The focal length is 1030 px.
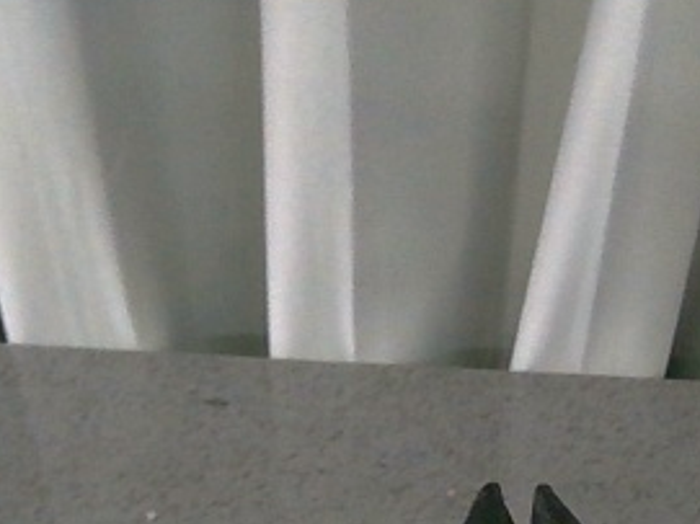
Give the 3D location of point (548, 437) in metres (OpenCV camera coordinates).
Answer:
(0.101, 0.089, 0.516)

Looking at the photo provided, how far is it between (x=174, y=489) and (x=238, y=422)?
0.182ft

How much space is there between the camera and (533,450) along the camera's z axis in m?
0.51

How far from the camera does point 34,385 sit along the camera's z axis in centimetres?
55.8

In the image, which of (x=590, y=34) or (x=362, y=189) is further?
(x=362, y=189)

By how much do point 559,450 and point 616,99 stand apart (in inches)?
6.89

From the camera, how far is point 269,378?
1.843ft

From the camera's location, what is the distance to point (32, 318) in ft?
1.90

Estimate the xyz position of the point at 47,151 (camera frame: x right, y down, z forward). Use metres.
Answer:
(-0.143, -0.052, 0.501)

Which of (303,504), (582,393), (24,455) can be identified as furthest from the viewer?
(582,393)

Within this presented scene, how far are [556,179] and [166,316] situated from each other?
0.23m

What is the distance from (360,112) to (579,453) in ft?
0.65

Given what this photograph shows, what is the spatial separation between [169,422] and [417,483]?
134mm

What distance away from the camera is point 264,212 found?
0.55m

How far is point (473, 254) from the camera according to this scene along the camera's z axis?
551 mm

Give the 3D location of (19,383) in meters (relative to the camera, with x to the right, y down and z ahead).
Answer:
(-0.177, 0.066, 0.561)

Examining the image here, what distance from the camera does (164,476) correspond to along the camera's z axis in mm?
497

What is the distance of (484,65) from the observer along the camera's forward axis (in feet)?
1.61

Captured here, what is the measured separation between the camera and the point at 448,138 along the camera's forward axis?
19.75 inches

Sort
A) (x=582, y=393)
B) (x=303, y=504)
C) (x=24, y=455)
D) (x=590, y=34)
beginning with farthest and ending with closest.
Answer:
(x=582, y=393)
(x=24, y=455)
(x=303, y=504)
(x=590, y=34)

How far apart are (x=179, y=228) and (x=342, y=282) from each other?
9.6 cm

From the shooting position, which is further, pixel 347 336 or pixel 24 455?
pixel 347 336

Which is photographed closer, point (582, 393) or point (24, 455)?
point (24, 455)
